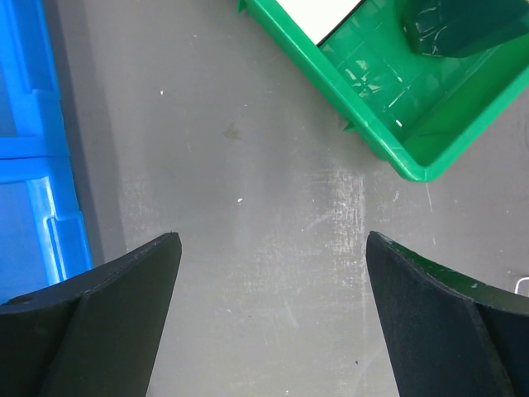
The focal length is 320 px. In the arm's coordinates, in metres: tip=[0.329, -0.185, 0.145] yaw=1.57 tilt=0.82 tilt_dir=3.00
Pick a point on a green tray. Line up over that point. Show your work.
Green tray: pixel (419, 172)
Where the gripper would land: (251, 213)
Gap right in the picture ≈ 0.112 m
Gap up in the picture ≈ 0.032 m
Picture right, in the arm's axes = (cos(yaw), sin(yaw)) = (cos(1.57), sin(1.57)) = (0.001, 1.000)
Picture up, in the arm's axes = (-sin(yaw), cos(yaw)) = (-1.000, 0.001)
Move = gap right * picture right + gap up * picture up = 0.112 * (0.001, 1.000) + 0.032 * (-1.000, 0.001) = (-0.032, 0.112) m
Target = tip + move = (0.329, -0.185) + (-0.032, 0.112) = (0.297, -0.073) m
Length of the move = sqrt((-0.032)^2 + 0.112^2) = 0.116 m
Lined up to begin with (within 0.02 m)? 0.116 >= 0.02, so no
